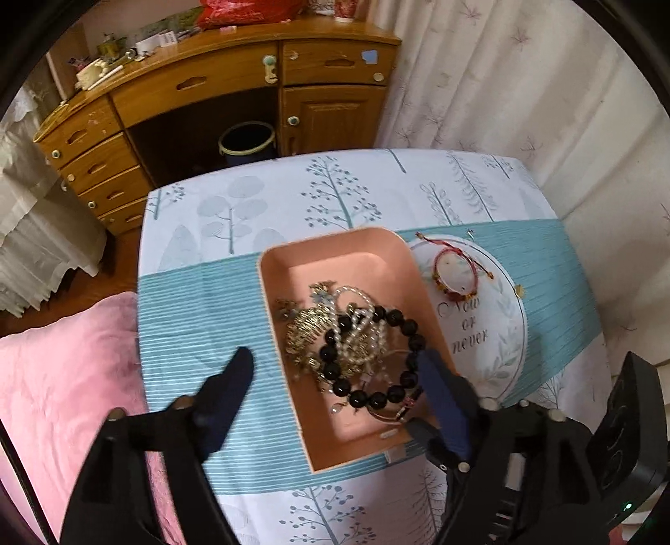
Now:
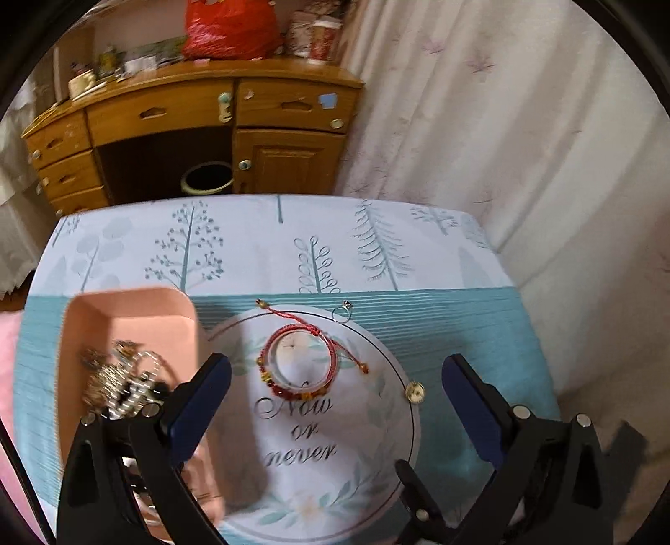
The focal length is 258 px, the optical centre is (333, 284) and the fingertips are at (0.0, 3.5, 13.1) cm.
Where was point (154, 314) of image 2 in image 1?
[336, 255]
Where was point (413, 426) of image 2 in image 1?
[522, 314]
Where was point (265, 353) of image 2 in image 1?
[436, 270]
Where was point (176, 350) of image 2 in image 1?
[365, 281]
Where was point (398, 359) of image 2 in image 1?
[505, 269]
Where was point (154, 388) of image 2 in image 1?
[375, 312]
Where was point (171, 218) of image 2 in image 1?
[307, 172]
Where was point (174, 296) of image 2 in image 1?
[377, 233]
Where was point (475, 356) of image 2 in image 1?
[546, 268]
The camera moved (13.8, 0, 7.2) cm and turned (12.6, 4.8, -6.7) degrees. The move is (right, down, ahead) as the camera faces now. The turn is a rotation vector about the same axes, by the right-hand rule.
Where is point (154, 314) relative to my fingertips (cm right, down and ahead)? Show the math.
In image 1: (336, 255)
Lens distortion: too large to triangulate
Depth by eye: about 18.0 cm
Right of the camera: about -15.3 cm
Down from the camera: about 2.6 cm
From the fingertips = (right, down, depth) - fingertips = (-15.3, 2.6, 18.0) - (0.0, 3.5, 13.1) = (-15.3, -0.9, 4.9) cm
Would closing now pinch that exact spot? no
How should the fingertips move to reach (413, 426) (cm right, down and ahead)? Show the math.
In image 1: (522, 314)
Lens distortion: too large to triangulate
Depth by eye: about 18.8 cm
Right of the camera: about 6.8 cm
Down from the camera: about 12.0 cm
From the fingertips = (right, down, depth) - fingertips = (6.8, 12.0, 18.8) - (0.0, 3.5, 13.1) = (6.8, 8.5, 5.7) cm
Would closing now pinch that exact spot? no
